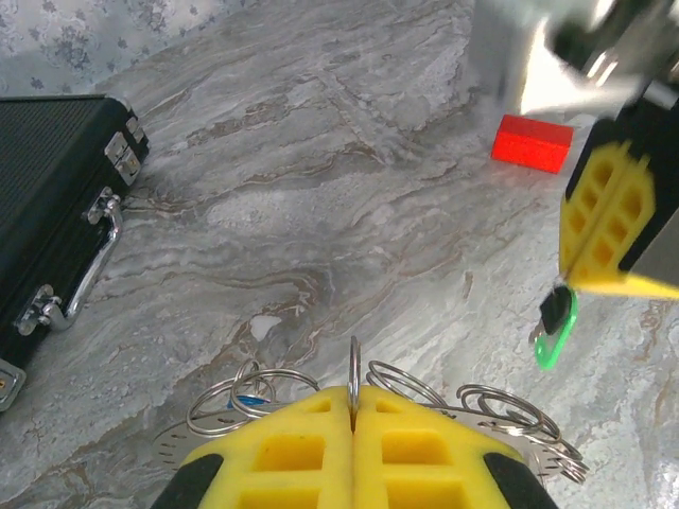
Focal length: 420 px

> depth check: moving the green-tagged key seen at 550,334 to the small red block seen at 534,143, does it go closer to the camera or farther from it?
farther
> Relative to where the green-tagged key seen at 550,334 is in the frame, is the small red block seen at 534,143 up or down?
up
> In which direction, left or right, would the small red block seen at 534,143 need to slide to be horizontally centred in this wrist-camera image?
left
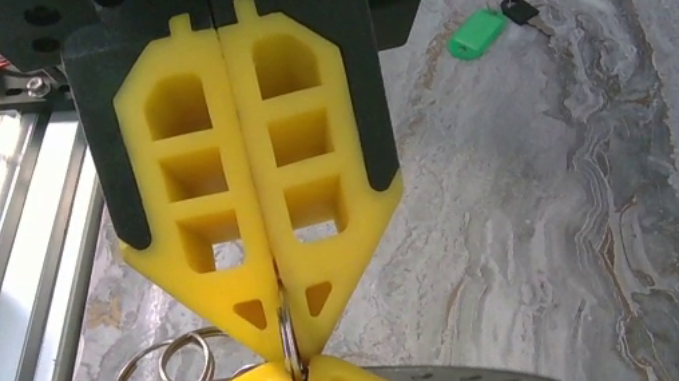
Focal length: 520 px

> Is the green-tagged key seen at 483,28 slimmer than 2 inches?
yes
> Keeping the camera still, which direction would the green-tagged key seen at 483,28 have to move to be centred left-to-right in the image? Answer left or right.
left
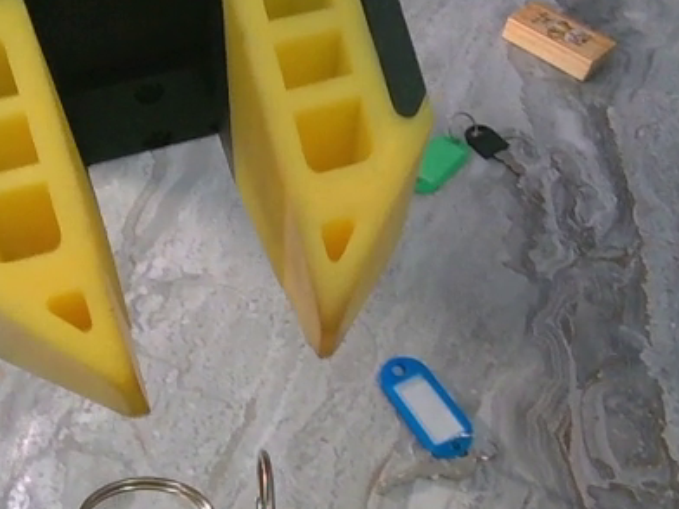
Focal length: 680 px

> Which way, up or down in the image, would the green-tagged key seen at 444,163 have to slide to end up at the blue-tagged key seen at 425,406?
down
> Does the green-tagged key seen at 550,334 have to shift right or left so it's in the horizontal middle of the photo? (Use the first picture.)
left
